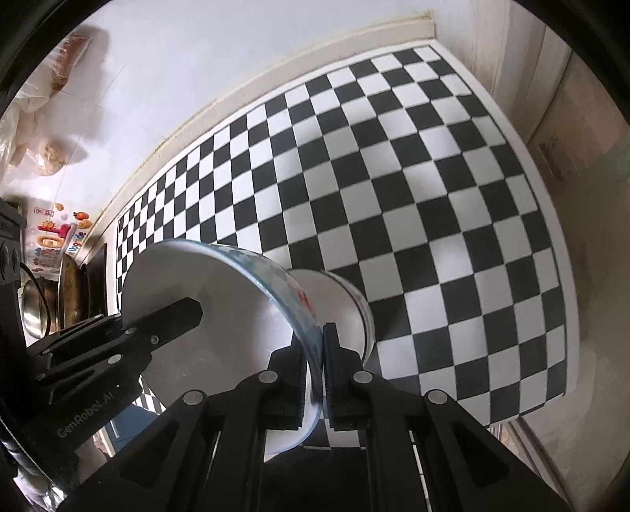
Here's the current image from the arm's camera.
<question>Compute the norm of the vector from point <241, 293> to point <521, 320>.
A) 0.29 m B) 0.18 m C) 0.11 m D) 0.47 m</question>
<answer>A</answer>
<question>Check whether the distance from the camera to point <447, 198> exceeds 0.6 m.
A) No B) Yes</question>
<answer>A</answer>
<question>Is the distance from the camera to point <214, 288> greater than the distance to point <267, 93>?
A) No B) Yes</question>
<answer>A</answer>
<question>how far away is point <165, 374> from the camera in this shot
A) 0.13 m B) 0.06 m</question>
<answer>A</answer>
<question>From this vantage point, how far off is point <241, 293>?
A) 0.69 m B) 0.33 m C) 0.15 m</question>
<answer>C</answer>
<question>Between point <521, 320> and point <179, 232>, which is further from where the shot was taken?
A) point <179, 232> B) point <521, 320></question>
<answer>A</answer>
